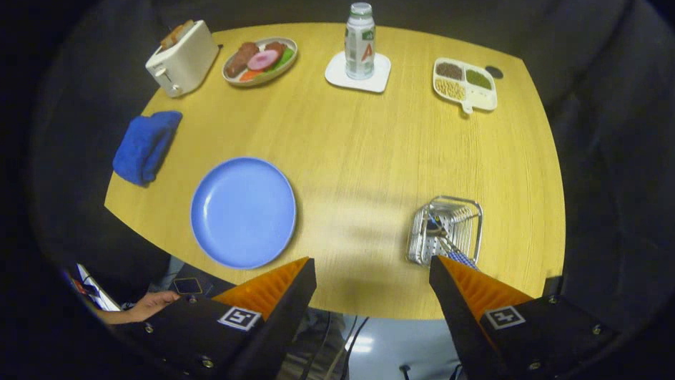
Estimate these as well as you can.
Distance (pixel (429, 152), pixel (293, 172)) (inches): 9.4
camera range to pixel (387, 258) (inches): 13.2
pixel (535, 159) depth estimate (inches): 13.9
camera depth of pixel (485, 39) (inches): 17.1
pixel (360, 104) depth (inches): 16.8
sensor-to-pixel (293, 172) distance (inches): 15.4
